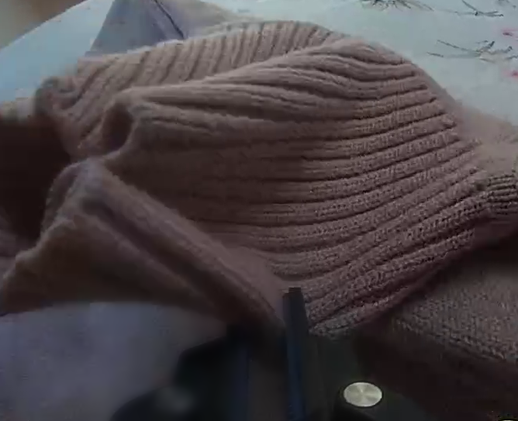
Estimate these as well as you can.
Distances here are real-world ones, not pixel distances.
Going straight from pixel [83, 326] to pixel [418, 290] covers 174 mm.
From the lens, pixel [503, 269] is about 130 mm away.
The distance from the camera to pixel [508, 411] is 120 mm.
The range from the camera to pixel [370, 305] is 131 mm.
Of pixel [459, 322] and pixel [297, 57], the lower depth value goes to pixel [459, 322].
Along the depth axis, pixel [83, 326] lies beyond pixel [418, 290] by 99 mm.
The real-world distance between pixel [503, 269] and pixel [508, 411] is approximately 44 mm.
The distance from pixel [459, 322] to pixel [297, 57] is 94 mm.
